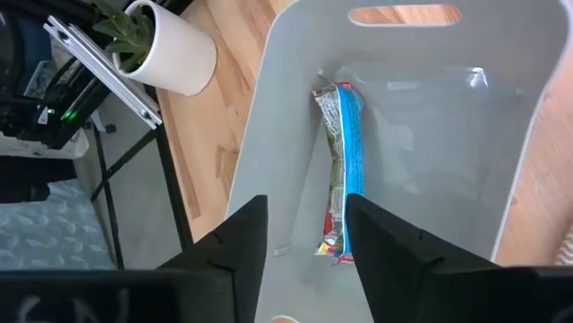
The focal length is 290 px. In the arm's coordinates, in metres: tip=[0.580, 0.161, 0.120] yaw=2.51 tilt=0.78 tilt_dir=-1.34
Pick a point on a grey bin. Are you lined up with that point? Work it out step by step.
Grey bin: pixel (450, 81)
Going straight down, the gripper lands at: (399, 203)
Gap right in the picture ~ 0.036 m
Gap up in the picture ~ 0.078 m
Picture right, in the arm's axes = (cos(yaw), sin(yaw)) = (cos(2.51), sin(2.51)) = (-0.807, 0.590)
Picture up, in the arm's axes = (-sin(yaw), cos(yaw)) = (-0.590, -0.807)
Move = gap right * picture right + gap up * picture up = 0.036 * (-0.807, 0.590) + 0.078 * (-0.590, -0.807) = (-0.075, -0.042) m
Target = tip + move = (0.580, 0.161) + (-0.075, -0.042) = (0.505, 0.119) m
Length of the move = sqrt((-0.075)**2 + (-0.042)**2) = 0.086 m
Lined up (within 0.02 m)? 0.086 >= 0.02, so no
